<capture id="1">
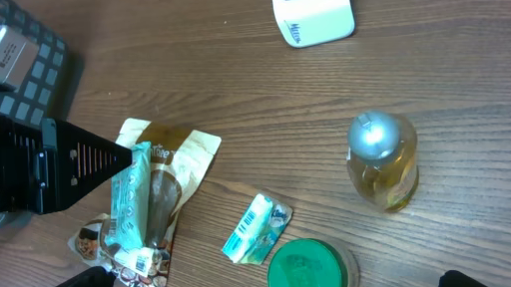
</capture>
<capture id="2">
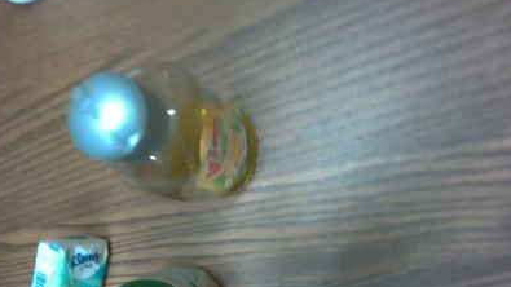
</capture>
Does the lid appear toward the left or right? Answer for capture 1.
right
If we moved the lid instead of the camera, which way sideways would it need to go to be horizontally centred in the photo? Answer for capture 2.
right
